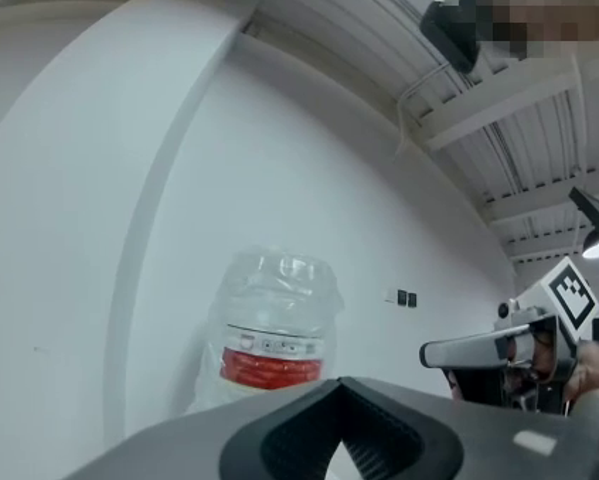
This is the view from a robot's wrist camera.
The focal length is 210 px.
The distance from the surface at (180, 240) to the surface at (174, 252) is 5.0 centimetres.
From the viewpoint of this photo, the surface at (174, 252) is 66.2 centimetres away.
The surface at (378, 286) lies at roughly 112.8 centimetres from the camera.
Given the surface at (180, 240) and the surface at (167, 336), the farther one from the lens is the surface at (180, 240).
In this photo, of the surface at (261, 252) and the surface at (254, 133), the more distant one is the surface at (254, 133).
The estimated depth of the surface at (400, 220) from the camera is 137.4 centimetres.
